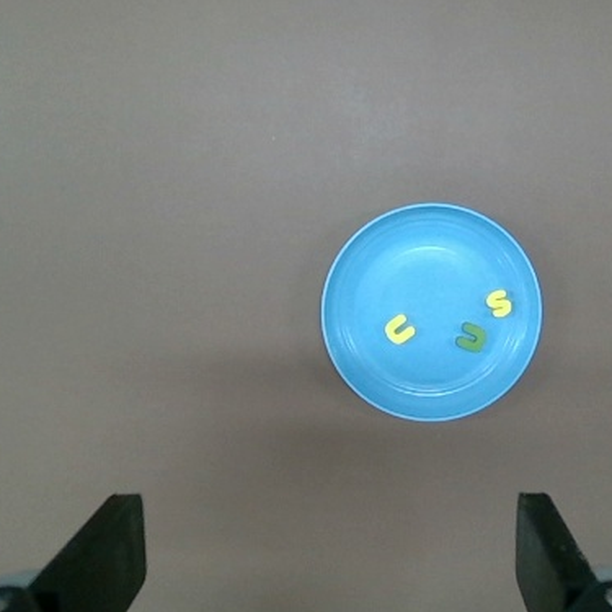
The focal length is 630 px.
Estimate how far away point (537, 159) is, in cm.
57.9
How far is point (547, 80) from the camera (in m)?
0.572
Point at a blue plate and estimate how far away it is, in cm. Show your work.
Pixel: (430, 310)
Edges: (322, 312), (541, 312)
Apparent size = 541 − 322 = 219 px
True size ≈ 19.6 cm
Depth = focal length × true size ÷ apparent size = 630 × 19.6 ÷ 219 = 56.4 cm
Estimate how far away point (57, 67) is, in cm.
57.3
